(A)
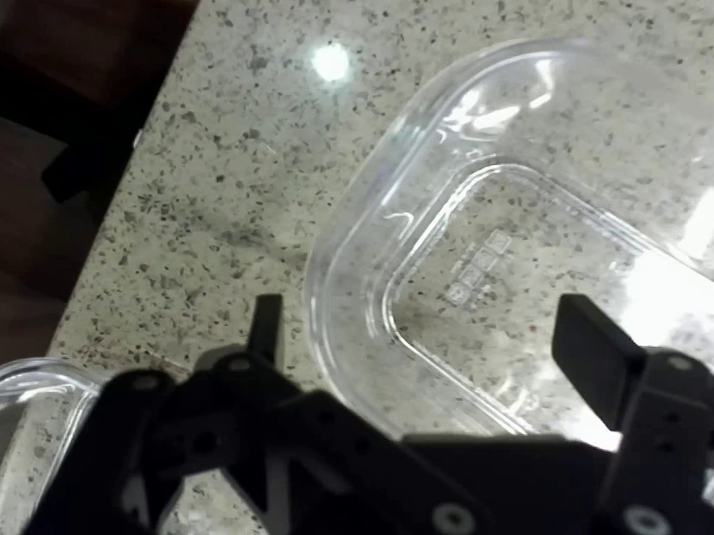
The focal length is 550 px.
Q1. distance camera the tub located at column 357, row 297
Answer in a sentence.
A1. The distance from the camera to the tub located at column 357, row 297 is 9.6 inches.

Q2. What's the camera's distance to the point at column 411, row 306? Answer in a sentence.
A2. The distance between the camera and the point at column 411, row 306 comes out to 9.5 inches.

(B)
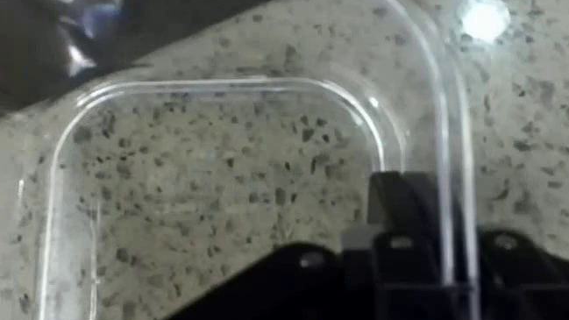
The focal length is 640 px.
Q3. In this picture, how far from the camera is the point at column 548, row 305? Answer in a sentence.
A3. The camera depth at the point at column 548, row 305 is 3.9 inches.

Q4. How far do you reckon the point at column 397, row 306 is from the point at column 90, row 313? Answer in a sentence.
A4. A straight line from the point at column 397, row 306 to the point at column 90, row 313 would be 4.5 inches long.

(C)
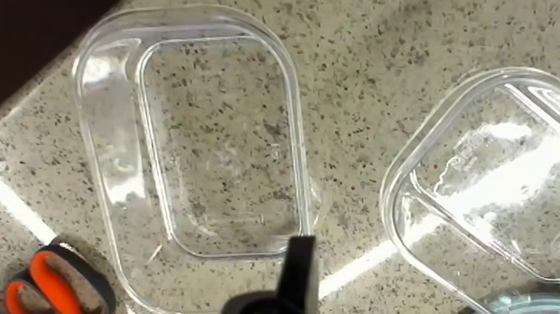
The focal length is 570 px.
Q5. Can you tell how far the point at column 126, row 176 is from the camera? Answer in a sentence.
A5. The distance between the lens and the point at column 126, row 176 is 16.6 inches.

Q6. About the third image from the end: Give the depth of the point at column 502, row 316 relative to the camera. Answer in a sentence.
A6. The z-distance from the camera to the point at column 502, row 316 is 9.3 inches.

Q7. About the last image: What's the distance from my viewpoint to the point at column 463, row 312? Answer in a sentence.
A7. In camera coordinates, the point at column 463, row 312 has a depth of 16.1 inches.

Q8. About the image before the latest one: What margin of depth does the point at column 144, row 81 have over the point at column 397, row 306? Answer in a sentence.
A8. Behind the point at column 397, row 306, at a greater camera distance, sits the point at column 144, row 81, by 4.0 inches.

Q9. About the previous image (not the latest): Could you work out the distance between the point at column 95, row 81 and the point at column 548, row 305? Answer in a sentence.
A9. A straight line from the point at column 95, row 81 to the point at column 548, row 305 would be 5.9 inches long.

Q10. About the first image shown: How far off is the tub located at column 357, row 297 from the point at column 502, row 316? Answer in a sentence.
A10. Measured point to point, the point at column 502, row 316 and the tub located at column 357, row 297 are 2.5 inches apart.

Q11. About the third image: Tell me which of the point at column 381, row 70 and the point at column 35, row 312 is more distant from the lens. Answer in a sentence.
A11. Of the point at column 381, row 70 and the point at column 35, row 312, the more distant from the viewpoint is the point at column 35, row 312.

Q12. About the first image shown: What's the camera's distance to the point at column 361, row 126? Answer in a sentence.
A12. The point at column 361, row 126 is at a depth of 9.8 inches.

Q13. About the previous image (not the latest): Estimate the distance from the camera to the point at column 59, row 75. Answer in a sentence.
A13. The distance between the lens and the point at column 59, row 75 is 8.0 inches.

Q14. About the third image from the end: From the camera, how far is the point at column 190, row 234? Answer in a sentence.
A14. Seen from the camera, the point at column 190, row 234 lies at a depth of 10.0 inches.

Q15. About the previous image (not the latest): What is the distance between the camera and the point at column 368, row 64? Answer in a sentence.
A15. The camera sees the point at column 368, row 64 at a depth of 7.7 inches.

